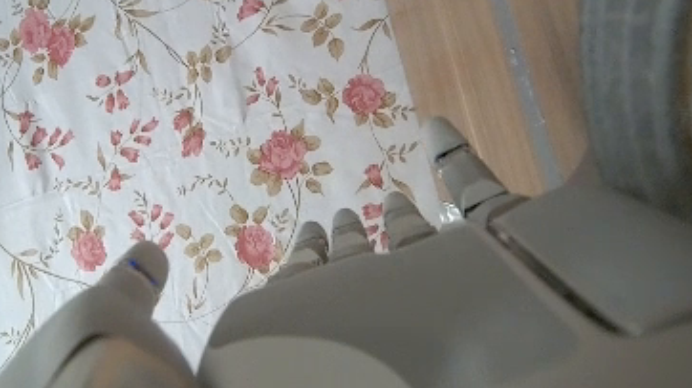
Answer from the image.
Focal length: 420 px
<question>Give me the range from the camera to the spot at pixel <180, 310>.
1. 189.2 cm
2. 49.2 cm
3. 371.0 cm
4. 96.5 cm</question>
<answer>2. 49.2 cm</answer>
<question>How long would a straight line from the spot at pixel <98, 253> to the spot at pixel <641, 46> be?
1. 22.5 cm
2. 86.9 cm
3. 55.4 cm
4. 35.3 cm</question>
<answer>3. 55.4 cm</answer>
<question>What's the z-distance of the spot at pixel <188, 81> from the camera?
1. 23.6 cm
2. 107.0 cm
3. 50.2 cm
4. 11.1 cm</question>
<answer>3. 50.2 cm</answer>
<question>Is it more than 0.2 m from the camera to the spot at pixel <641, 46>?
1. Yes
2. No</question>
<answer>2. No</answer>
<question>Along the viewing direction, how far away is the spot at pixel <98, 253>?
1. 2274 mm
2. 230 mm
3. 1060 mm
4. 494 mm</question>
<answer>4. 494 mm</answer>
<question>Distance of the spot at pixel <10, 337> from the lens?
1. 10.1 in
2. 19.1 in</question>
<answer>2. 19.1 in</answer>
